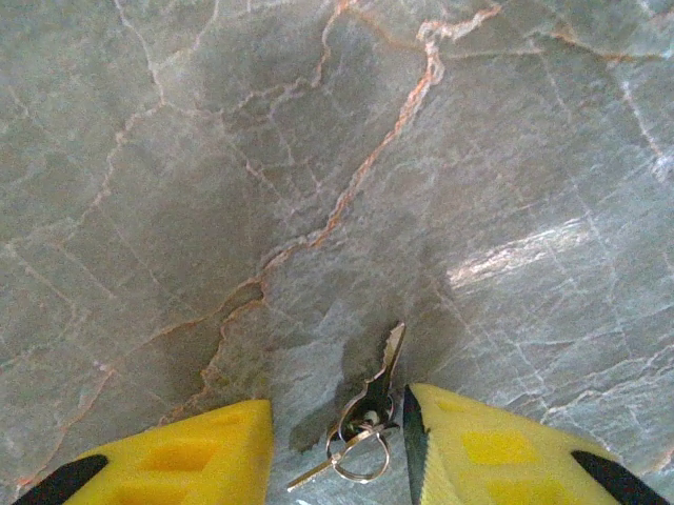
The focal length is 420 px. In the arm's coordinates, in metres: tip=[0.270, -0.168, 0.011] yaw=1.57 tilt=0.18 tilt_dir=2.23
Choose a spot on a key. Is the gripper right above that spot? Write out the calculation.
Key: at (392, 347)
Where the gripper would land: (336, 403)
Gap right in the picture ~ 0.012 m
Gap up in the picture ~ 0.014 m
Picture right, in the arm's axes = (cos(yaw), sin(yaw)) = (cos(1.57), sin(1.57)) = (0.001, 1.000)
Picture up, in the arm's axes = (-sin(yaw), cos(yaw)) = (-1.000, 0.001)
Move = gap right * picture right + gap up * picture up = 0.012 * (0.001, 1.000) + 0.014 * (-1.000, 0.001) = (-0.014, 0.012) m
New position = tip + move = (0.270, -0.168) + (-0.014, 0.012) = (0.256, -0.156) m
Distance to move = sqrt((-0.014)**2 + 0.012**2) = 0.018 m
Lined up (within 0.02 m)? 0.018 < 0.02, so yes
